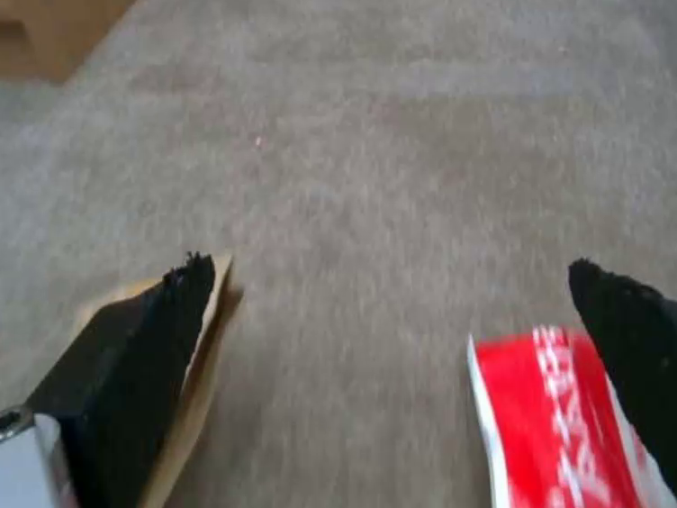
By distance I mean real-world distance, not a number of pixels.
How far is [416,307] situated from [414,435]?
7.5 centimetres

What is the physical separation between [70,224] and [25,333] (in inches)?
3.61

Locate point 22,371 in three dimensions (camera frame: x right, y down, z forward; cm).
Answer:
(-22.1, 6.2, 31.2)

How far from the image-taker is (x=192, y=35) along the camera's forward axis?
59.1cm

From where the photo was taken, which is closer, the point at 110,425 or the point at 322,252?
the point at 110,425

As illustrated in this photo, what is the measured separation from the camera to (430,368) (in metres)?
0.280

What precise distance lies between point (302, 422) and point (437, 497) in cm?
8.7

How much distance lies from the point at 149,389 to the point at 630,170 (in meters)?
0.410

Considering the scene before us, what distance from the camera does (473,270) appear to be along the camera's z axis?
32.2 cm

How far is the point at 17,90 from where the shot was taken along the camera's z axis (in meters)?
0.549

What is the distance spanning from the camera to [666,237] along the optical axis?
0.322 metres

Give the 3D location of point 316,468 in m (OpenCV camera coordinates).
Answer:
(-0.013, 0.094, 0.251)

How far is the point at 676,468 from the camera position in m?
0.082

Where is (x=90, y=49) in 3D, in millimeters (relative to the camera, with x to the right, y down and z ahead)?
(-323, -199, 590)

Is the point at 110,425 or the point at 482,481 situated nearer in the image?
the point at 110,425

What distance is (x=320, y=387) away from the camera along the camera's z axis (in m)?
0.281

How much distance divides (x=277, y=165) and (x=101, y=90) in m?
0.263

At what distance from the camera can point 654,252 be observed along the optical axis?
31.4 cm

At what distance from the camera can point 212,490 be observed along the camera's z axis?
0.822ft

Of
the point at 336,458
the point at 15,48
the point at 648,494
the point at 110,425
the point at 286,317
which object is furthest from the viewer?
the point at 15,48

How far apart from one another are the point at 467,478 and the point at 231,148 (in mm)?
319

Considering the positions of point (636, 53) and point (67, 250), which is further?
point (636, 53)

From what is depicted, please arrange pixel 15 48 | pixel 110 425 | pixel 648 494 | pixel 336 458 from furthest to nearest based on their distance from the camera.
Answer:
pixel 15 48 → pixel 336 458 → pixel 648 494 → pixel 110 425
